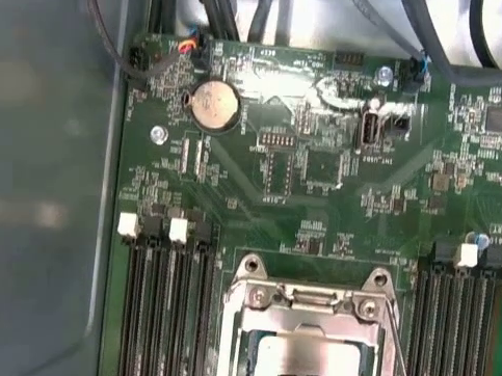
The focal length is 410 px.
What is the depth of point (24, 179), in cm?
12.0
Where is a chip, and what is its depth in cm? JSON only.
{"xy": [499, 116], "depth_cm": 17.7}
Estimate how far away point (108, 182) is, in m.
0.176
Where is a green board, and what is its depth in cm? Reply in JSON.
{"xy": [327, 210], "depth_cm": 17.9}
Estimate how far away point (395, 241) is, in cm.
17.8
